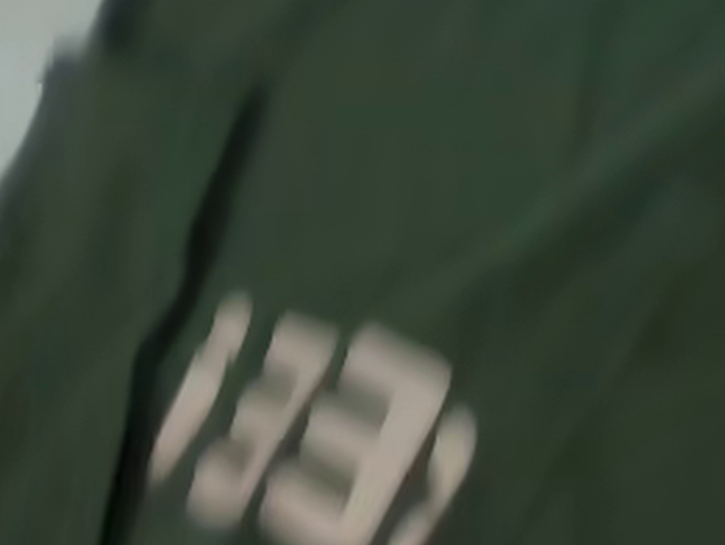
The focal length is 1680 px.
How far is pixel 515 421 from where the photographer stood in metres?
0.390

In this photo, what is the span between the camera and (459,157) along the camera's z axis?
1.464 ft

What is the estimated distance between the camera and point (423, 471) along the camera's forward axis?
1.322ft

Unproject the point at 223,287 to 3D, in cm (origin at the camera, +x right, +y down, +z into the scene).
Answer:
(-4.0, 0.4, 48.6)

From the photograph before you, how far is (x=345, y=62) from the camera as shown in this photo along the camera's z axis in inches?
19.69

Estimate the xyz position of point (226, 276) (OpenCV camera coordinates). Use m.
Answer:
(-0.039, 0.001, 0.489)

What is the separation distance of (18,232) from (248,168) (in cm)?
8.7

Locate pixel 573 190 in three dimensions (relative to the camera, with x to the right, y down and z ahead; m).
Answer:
(0.052, -0.020, 0.411)

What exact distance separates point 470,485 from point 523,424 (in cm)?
1.9

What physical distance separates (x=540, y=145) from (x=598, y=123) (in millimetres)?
18

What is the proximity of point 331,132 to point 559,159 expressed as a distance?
91mm

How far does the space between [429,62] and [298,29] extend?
6.6cm

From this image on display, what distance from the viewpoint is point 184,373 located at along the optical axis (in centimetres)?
47.7

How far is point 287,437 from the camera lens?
43.8cm

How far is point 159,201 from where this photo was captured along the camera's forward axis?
1.699ft

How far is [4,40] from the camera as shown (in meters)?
0.655

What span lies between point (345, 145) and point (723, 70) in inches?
4.93

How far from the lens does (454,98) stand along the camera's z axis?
0.458 meters
